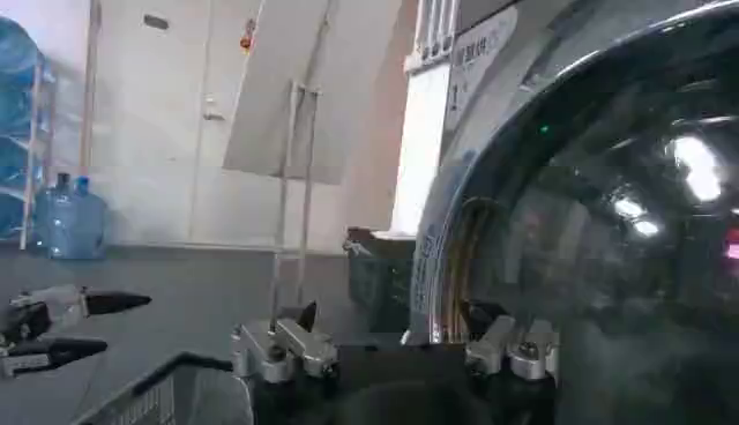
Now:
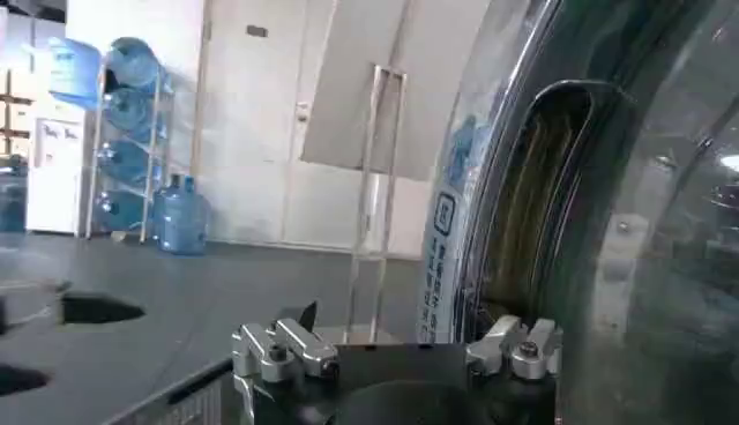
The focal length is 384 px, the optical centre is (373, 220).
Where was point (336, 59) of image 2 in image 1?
[257, 77]
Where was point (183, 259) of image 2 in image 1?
[77, 265]
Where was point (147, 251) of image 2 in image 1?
[30, 258]
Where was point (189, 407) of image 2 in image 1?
[149, 398]
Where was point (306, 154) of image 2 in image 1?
[228, 164]
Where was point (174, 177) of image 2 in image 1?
[62, 176]
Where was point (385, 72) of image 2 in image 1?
[301, 90]
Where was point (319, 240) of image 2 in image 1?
[229, 240]
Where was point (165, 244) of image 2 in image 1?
[55, 250]
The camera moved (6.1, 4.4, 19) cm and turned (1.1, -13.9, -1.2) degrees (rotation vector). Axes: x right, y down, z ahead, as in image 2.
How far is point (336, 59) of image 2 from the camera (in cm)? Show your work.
Match in image 1: (257, 77)
Lens distortion: small
With the camera's turn undone = (257, 77) rotated by (-1.1, 13.9, 1.2) degrees = (357, 90)
Disparity in y = 90 − 59 = 31 px
Pixels from centre = 90 − 220 = -130 px
Depth = (focal length × move down − pixels from centre × move ahead) ÷ disparity = (384 × 4.4 − (-130) × 19) ÷ 31 = (1689.6 − (-2470)) ÷ 31 = 4159.6 ÷ 31 = 134.2 cm
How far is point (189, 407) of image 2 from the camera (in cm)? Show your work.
Match in image 1: (149, 398)
Lens distortion: small
With the camera's turn undone = (149, 398) rotated by (-1.1, 13.9, 1.2) degrees = (256, 385)
Disparity in x = 256 − 189 = 67 px
Pixels from centre = 256 − 373 = -117 px
Depth = (focal length × move right − pixels from centre × move ahead) ÷ disparity = (384 × 6.1 − (-117) × 19) ÷ 67 = (2342.4 − (-2223)) ÷ 67 = 4565.4 ÷ 67 = 68.1 cm
